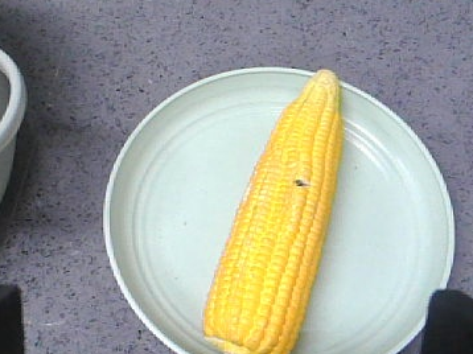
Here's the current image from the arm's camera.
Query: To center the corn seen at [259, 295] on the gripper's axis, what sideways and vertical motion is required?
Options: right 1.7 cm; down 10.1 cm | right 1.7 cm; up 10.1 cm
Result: right 1.7 cm; down 10.1 cm
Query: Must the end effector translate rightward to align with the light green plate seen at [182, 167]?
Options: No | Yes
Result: No
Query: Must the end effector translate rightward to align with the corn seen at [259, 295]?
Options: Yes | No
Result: Yes
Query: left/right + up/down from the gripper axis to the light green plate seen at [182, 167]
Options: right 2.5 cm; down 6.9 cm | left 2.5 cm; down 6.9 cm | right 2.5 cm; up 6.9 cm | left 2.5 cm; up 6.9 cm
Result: left 2.5 cm; down 6.9 cm
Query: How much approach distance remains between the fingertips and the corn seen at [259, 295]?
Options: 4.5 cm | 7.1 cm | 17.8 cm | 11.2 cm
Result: 17.8 cm
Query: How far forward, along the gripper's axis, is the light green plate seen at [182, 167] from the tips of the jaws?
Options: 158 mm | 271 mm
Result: 271 mm
